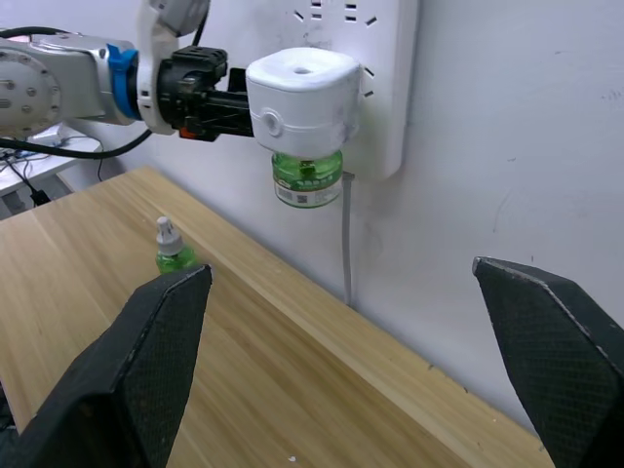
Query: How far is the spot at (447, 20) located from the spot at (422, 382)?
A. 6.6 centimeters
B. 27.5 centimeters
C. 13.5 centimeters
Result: B
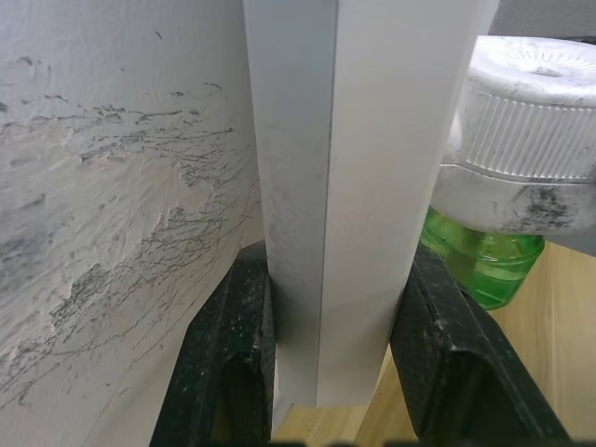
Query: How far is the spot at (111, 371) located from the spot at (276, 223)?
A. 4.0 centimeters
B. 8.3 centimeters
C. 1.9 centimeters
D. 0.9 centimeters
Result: B
